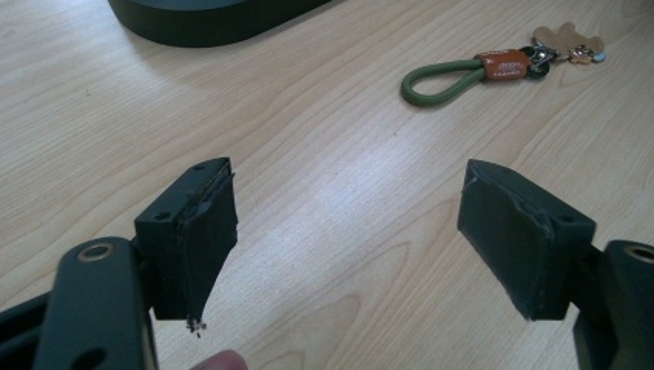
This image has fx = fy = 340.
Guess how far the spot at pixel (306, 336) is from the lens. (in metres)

Maybe 0.155 metres.

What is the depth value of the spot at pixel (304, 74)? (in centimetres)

That's 23.7 centimetres.

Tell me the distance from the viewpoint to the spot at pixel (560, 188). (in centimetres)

Its depth is about 20.3 centimetres.

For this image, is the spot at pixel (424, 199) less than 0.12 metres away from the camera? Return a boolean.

false

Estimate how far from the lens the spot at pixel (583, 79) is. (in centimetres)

I'd say 25.2 centimetres.

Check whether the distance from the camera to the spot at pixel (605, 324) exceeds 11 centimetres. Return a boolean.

false

